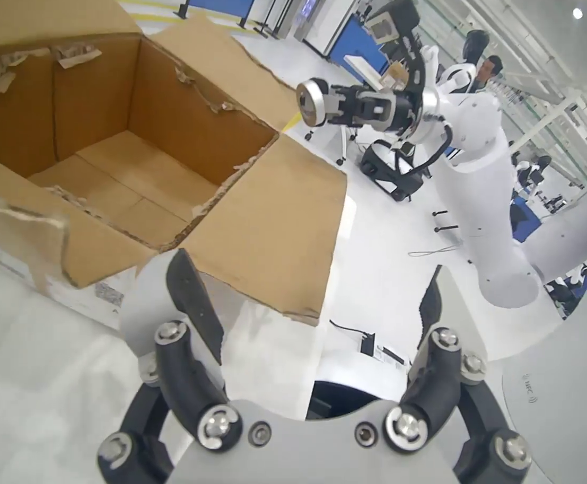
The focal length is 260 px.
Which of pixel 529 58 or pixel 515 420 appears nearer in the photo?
pixel 515 420

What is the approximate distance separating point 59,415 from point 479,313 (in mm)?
3152

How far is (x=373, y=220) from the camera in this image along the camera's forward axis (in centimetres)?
233.3

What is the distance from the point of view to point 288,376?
0.34 m

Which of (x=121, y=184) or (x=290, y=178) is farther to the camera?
(x=121, y=184)

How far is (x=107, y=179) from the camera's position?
0.38 m

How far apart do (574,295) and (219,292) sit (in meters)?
6.64

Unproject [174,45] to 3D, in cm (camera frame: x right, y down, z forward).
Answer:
(-17.4, -28.6, 38.1)

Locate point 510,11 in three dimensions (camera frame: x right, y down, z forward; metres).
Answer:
(4.994, -5.430, 5.110)

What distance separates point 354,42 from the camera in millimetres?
5540

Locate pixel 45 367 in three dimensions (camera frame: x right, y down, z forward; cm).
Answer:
(-22.8, 11.4, 22.7)

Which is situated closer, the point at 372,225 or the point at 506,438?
the point at 506,438

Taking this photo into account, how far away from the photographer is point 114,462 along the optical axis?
0.07 meters

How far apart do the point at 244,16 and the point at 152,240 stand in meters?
4.70

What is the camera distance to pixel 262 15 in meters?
4.04

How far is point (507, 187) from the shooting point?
37.5cm

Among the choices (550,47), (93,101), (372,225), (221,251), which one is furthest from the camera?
(550,47)

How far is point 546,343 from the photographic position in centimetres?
28.9

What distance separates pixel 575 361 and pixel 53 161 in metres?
0.70

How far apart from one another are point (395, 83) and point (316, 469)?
285.3 cm

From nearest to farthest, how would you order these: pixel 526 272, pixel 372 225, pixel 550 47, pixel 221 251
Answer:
pixel 221 251 < pixel 526 272 < pixel 372 225 < pixel 550 47

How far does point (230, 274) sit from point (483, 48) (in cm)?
304.3

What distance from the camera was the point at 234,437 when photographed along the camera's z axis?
0.06m
